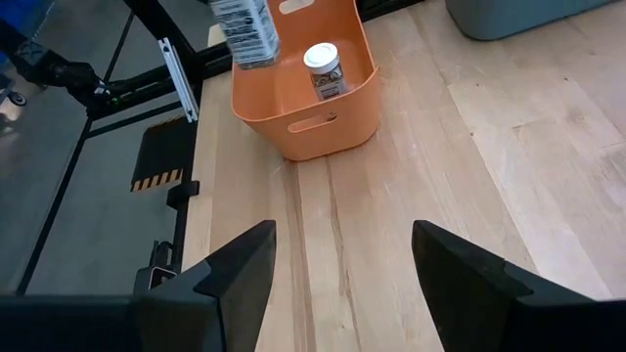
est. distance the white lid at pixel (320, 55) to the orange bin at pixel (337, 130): 98 millimetres
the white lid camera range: 400 millimetres
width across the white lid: 43 millimetres
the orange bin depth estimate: 397 millimetres
